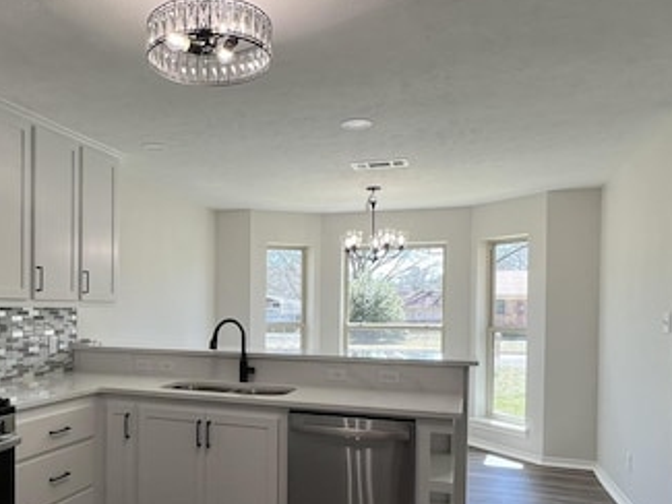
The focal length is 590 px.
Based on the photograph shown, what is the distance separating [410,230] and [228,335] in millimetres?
2413

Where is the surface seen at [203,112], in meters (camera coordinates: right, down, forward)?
(-0.78, -0.79, 3.42)

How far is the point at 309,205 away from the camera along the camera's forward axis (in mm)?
6744

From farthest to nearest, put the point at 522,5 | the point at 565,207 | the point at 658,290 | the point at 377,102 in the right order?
the point at 565,207 → the point at 658,290 → the point at 377,102 → the point at 522,5

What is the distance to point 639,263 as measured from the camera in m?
4.46

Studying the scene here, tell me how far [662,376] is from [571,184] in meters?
2.31

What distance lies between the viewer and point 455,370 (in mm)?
3401

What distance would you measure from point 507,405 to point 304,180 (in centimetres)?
313

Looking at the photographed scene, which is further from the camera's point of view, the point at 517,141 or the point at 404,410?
the point at 517,141

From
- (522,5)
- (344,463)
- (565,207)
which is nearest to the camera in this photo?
(522,5)

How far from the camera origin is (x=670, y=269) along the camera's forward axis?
3796 mm

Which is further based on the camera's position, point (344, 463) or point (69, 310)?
point (69, 310)

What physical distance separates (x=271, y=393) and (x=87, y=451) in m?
1.11

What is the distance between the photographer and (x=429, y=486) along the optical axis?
9.10 feet

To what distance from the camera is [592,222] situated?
19.3 feet

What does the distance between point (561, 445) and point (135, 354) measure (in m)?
3.98

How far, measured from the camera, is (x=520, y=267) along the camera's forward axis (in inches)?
255

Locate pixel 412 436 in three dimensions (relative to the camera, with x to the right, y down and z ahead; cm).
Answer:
(34, 87, 280)

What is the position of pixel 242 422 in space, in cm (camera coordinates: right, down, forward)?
(-49, 89, 298)

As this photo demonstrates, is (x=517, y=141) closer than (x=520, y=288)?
Yes

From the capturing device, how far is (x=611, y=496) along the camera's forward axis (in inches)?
188

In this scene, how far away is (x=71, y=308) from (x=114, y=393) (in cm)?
110

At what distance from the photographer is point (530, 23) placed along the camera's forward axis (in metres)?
2.57
